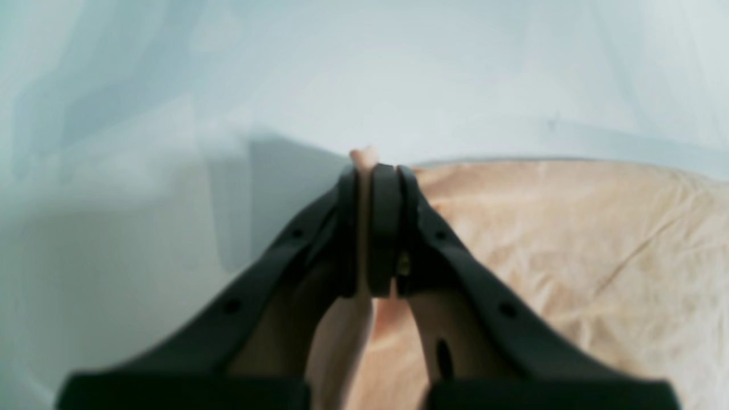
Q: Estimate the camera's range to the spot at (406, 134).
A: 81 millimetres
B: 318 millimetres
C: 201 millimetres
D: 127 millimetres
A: D
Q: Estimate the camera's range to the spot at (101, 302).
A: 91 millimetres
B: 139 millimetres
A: A
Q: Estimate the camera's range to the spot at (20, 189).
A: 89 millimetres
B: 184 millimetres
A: A
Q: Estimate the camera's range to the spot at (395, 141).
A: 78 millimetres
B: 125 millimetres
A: B
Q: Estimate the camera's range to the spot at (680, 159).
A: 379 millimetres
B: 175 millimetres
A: B
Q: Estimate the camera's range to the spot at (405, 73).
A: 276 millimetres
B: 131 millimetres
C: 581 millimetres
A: B
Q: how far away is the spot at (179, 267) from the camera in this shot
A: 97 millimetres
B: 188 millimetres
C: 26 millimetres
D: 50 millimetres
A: A
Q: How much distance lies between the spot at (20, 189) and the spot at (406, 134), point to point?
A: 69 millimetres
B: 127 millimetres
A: B
